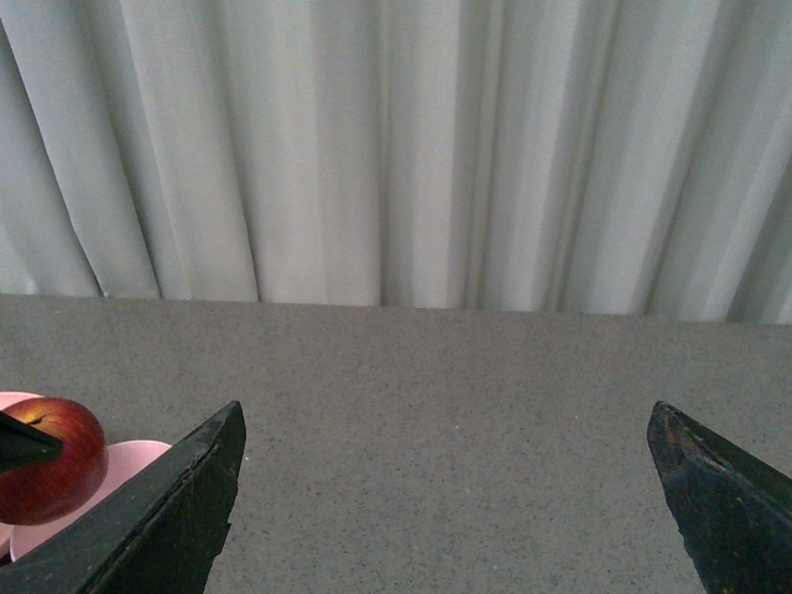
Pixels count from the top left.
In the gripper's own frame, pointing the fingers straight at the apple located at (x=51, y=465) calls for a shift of 20.9 cm left and 15.5 cm down.
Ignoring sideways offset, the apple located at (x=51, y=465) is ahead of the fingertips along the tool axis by 12.2 cm.
